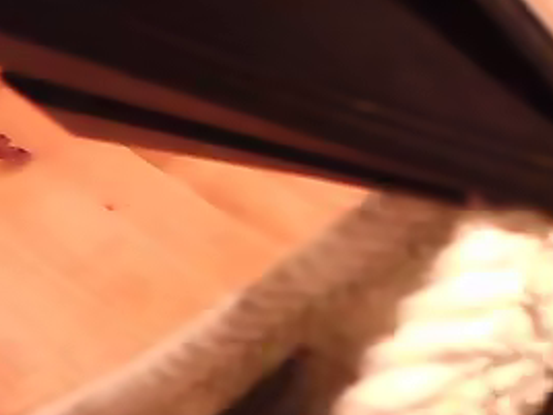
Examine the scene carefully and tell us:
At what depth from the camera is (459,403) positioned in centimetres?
10.2

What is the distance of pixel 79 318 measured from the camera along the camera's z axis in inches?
20.24

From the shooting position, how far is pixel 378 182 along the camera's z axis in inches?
4.61

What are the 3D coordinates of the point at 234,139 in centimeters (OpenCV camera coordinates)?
(-0.5, -0.9, 12.1)

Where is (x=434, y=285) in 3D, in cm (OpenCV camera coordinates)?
(1.8, 0.9, 10.9)

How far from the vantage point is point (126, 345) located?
50.2 cm

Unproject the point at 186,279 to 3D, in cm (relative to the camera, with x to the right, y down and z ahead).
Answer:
(-5.0, 4.1, 54.3)

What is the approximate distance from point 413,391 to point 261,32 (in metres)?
0.04

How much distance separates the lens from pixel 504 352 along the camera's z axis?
0.10m

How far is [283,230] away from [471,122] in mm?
475

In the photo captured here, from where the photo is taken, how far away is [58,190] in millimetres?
593

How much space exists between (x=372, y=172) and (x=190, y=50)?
27 mm

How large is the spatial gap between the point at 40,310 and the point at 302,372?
418 mm

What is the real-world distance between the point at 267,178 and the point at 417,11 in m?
0.51

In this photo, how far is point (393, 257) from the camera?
118 mm

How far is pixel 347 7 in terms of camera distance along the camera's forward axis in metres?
0.11

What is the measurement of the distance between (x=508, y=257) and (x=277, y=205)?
1.613 ft

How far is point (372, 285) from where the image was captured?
4.64 inches
